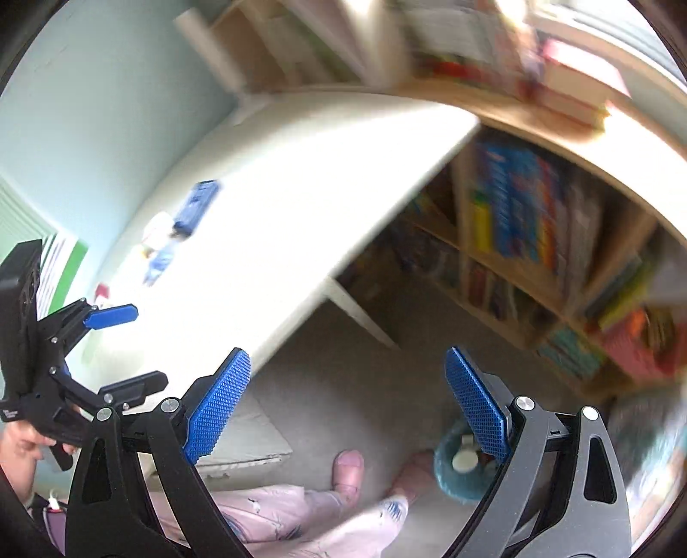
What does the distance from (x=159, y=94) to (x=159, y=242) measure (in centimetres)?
50.2

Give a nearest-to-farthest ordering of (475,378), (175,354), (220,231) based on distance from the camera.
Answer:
(475,378) < (175,354) < (220,231)

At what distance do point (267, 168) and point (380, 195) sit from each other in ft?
0.61

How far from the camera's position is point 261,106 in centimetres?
47.5

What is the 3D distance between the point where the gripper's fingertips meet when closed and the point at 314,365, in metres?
0.92

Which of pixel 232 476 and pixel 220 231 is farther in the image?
pixel 232 476

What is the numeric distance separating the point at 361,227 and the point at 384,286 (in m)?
0.67

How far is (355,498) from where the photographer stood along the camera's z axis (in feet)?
2.15

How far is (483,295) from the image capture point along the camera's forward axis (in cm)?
74.1

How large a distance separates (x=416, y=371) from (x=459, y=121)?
786 millimetres

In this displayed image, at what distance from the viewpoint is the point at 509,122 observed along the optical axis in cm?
22.1

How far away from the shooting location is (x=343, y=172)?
0.25 metres

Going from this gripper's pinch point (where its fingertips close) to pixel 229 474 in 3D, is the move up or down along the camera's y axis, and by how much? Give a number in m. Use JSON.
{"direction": "down", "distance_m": 0.531}

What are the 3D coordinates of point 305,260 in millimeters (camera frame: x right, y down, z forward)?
(-35, -16, 220)

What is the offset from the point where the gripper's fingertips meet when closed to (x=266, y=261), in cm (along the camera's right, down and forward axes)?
(-7.7, -5.3, 10.9)

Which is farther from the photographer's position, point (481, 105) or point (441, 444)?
point (441, 444)

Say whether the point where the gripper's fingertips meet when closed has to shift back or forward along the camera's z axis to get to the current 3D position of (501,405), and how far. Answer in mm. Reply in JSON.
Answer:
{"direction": "back", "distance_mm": 64}

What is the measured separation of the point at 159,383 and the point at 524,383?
92.9 cm

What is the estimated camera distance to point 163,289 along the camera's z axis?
11.82 inches

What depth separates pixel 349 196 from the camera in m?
0.23

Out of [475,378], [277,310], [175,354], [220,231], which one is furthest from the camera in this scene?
[220,231]

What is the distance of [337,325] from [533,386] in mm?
768

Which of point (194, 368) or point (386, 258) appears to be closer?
point (194, 368)

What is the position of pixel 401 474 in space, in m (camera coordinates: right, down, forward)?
(0.182, 0.650, 0.686)

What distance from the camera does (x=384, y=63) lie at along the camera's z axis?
0.29 meters

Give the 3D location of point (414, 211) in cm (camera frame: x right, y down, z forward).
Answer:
(17.7, -17.6, 65.6)

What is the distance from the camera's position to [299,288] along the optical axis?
8.25 inches
